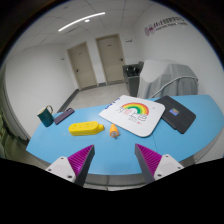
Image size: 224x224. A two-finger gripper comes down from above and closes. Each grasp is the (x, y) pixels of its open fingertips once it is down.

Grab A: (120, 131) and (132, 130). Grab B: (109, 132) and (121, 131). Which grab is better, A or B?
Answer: B

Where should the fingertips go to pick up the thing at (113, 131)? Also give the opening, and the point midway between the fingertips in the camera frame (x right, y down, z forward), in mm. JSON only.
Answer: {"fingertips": [[108, 131], [122, 131]], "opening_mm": 57, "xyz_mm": [12, 80, 346]}

